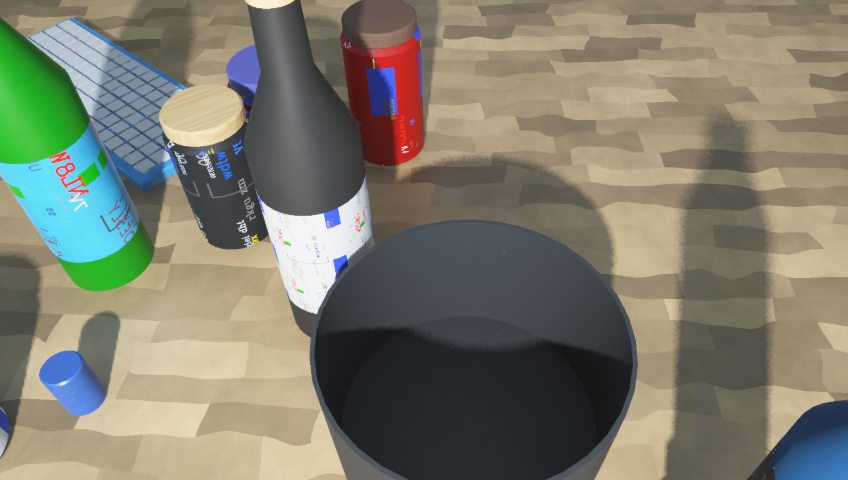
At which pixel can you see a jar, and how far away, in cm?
[384,78], 60.2 cm

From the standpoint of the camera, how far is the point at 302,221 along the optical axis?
1.435 ft

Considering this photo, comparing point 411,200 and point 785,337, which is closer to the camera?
point 785,337

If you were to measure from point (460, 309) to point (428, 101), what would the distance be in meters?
0.30

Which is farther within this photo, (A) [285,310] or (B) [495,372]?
(A) [285,310]

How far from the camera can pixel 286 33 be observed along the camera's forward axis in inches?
14.27

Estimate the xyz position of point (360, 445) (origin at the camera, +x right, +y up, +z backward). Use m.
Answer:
(-0.046, -0.149, -0.481)

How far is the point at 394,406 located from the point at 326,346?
0.302 feet

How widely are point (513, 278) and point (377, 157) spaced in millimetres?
233

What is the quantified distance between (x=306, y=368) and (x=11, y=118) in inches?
10.81

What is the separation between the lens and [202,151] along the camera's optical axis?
0.53m

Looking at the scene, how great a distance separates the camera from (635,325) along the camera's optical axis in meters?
0.55

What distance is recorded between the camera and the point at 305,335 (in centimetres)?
55.1

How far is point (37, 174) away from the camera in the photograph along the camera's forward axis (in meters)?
0.49

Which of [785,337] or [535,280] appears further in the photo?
[785,337]

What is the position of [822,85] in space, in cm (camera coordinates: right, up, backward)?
(45.7, 17.7, -76.1)

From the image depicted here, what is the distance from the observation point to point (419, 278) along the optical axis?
1.670ft

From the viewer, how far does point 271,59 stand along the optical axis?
1.223 feet
